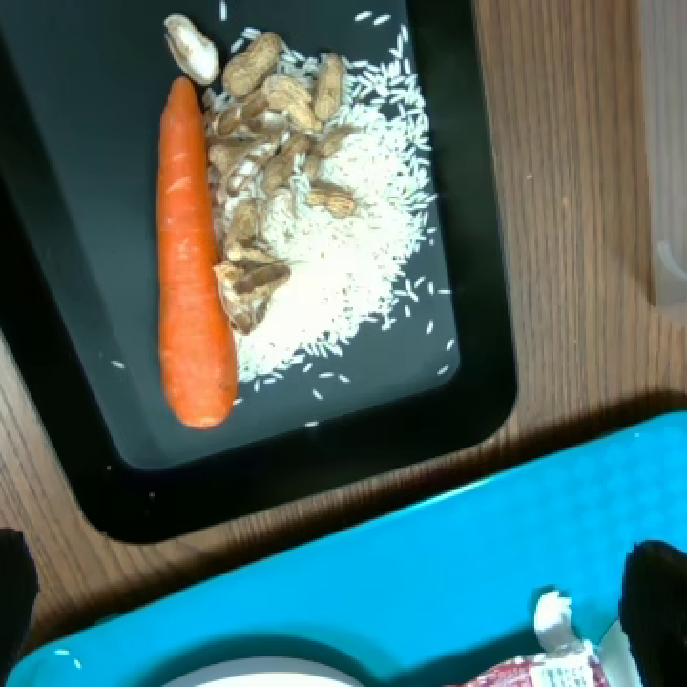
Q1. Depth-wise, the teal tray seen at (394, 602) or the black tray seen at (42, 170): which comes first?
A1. the black tray

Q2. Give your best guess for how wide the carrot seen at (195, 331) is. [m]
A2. about 0.023 meters

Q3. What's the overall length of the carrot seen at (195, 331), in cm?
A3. about 12.7 centimeters

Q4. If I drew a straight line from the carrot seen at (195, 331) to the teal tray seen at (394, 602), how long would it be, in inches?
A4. about 7.9 inches

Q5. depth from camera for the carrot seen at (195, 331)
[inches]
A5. about 9.5 inches

